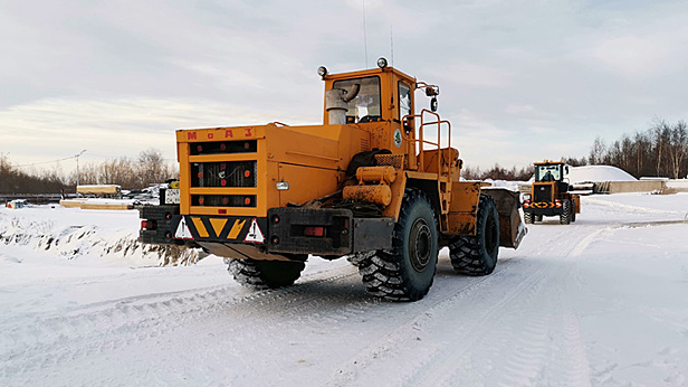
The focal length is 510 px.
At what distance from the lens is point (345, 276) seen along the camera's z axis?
8188mm

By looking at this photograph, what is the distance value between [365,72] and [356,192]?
225 centimetres

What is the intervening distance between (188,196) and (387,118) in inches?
117

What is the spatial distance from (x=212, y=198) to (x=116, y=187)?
39694 mm

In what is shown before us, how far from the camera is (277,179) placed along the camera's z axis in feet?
17.7

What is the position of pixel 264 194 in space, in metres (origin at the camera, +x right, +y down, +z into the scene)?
(-0.82, 0.01, 5.25)

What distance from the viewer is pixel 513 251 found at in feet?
40.1

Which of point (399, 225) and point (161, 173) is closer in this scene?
point (399, 225)

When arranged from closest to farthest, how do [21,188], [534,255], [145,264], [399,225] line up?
[399,225], [534,255], [145,264], [21,188]

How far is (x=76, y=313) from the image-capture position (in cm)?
538

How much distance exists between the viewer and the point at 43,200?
148 feet

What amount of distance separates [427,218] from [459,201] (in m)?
1.77

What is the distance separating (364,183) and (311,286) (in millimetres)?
2108

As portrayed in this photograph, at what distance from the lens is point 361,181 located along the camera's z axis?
19.9 ft

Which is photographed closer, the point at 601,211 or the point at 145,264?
the point at 145,264

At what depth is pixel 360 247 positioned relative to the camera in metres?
5.18

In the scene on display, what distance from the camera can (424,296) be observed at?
21.5 ft

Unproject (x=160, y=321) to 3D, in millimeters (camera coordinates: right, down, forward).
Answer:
(-1889, 1314, 5244)

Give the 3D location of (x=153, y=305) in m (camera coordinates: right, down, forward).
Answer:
(-2.19, 1.29, 5.86)

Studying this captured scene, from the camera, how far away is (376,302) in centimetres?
625

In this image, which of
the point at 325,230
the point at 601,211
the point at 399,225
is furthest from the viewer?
the point at 601,211

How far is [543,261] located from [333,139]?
582cm
